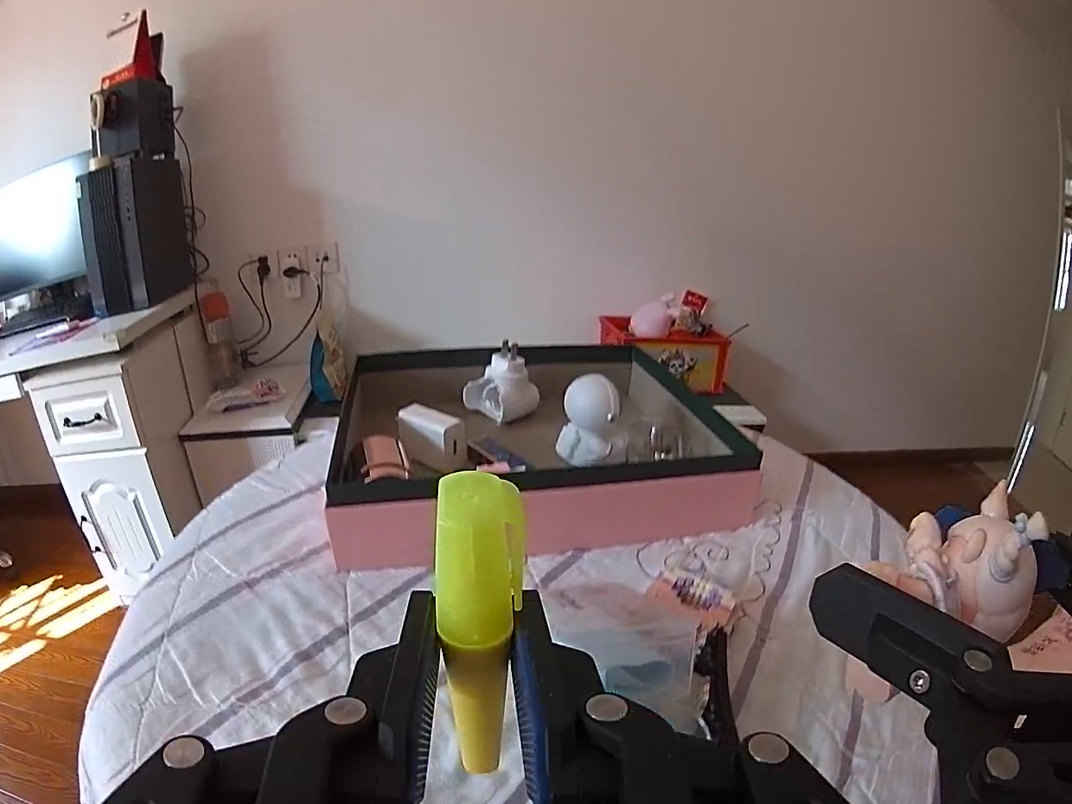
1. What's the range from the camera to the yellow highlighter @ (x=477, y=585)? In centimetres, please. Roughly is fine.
10 cm
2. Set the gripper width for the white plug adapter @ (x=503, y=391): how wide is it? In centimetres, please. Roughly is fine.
6 cm
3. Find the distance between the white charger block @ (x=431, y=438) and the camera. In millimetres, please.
391 mm
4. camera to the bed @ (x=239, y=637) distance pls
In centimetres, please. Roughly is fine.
26 cm
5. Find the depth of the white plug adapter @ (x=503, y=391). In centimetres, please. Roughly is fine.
46 cm
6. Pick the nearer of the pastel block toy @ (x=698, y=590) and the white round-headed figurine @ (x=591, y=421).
The pastel block toy
